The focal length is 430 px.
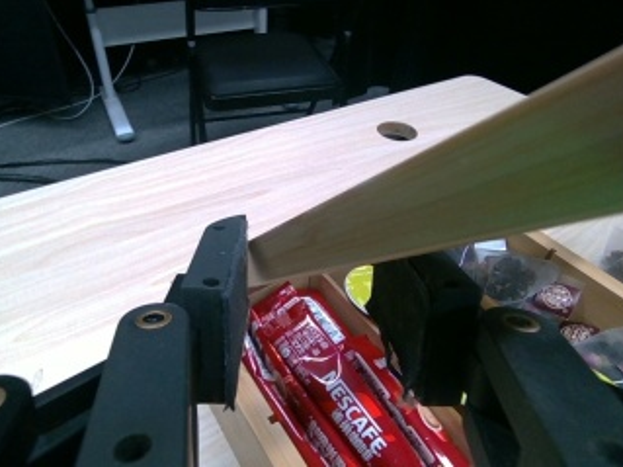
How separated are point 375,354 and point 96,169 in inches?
61.44

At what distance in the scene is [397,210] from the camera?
0.208 feet

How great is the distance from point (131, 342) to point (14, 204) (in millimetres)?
409

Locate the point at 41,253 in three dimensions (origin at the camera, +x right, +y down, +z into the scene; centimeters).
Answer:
(-22.6, 1.6, 33.7)

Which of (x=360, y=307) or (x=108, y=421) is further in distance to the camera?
(x=360, y=307)

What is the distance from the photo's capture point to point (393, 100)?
0.614 metres

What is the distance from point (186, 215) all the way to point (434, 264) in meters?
0.335

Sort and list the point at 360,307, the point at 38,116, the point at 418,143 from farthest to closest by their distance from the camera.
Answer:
1. the point at 38,116
2. the point at 418,143
3. the point at 360,307

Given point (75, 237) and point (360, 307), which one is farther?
point (75, 237)

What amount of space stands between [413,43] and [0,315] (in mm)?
1575

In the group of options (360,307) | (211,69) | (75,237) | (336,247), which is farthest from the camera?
(211,69)

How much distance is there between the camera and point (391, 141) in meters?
0.523

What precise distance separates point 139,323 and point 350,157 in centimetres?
43.9

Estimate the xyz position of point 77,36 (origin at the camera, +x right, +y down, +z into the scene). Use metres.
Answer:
(-1.013, -0.855, 1.746)

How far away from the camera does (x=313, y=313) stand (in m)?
0.222

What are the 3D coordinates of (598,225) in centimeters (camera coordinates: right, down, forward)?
(27.5, -0.8, 42.9)

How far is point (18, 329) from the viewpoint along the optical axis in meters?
0.281

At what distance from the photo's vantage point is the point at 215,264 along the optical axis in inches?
3.27

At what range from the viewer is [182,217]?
1.262 feet

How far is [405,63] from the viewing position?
161.1 centimetres

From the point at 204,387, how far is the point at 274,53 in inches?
52.89

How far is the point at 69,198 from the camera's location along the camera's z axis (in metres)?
0.392

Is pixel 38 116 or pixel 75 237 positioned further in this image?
pixel 38 116
